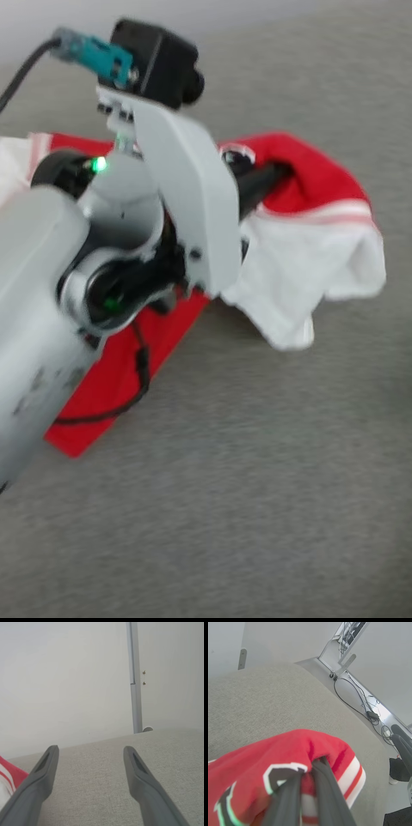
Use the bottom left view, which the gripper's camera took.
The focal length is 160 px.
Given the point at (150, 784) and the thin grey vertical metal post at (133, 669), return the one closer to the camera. The point at (150, 784), it seems.
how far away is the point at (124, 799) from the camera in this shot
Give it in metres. The point at (124, 799) sits about 0.24 metres away.
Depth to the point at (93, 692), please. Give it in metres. Around 0.53 metres.
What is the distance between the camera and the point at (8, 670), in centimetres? Its depth is about 45 centimetres.
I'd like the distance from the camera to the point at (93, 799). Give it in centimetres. Estimated at 25 centimetres.
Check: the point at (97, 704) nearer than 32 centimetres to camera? No
